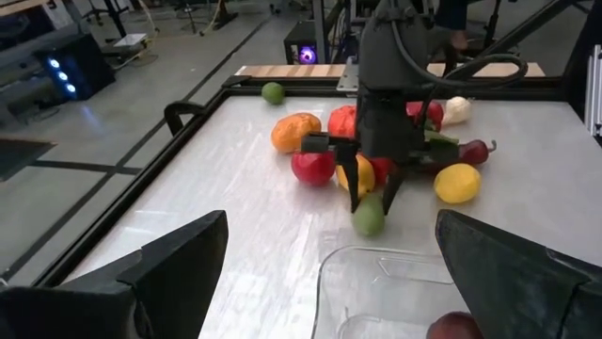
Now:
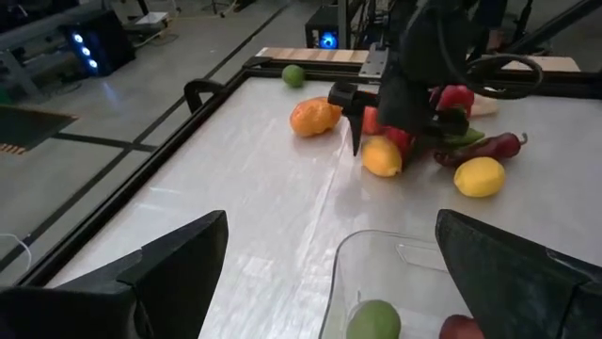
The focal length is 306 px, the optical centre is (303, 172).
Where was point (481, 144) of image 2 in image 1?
[454, 151]
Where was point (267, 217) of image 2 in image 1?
[253, 236]
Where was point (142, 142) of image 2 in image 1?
[125, 165]
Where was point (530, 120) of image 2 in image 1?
[502, 125]
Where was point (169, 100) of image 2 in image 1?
[151, 121]
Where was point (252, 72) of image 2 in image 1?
[232, 90]
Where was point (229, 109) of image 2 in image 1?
[211, 130]
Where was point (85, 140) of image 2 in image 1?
[65, 166]
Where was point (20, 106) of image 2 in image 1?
out of view
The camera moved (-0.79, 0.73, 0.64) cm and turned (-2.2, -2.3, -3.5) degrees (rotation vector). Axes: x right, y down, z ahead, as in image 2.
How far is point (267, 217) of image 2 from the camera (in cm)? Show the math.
Match in image 1: (253, 236)
Lens distortion: small
Corrected for the turn = (253, 236) rotated by (2.2, 2.3, 3.5) degrees = (262, 221)
Shift in x = 262 − 267 = -5 px, too small to triangulate
Estimated depth ≈ 42.1 cm
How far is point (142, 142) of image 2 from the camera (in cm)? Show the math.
Match in image 1: (125, 165)
Lens distortion: small
Corrected for the turn = (125, 165) rotated by (2.2, 2.3, 3.5) degrees = (142, 143)
Shift in y = 143 − 142 = 1 px, too small to triangulate
Estimated depth ≈ 217.2 cm
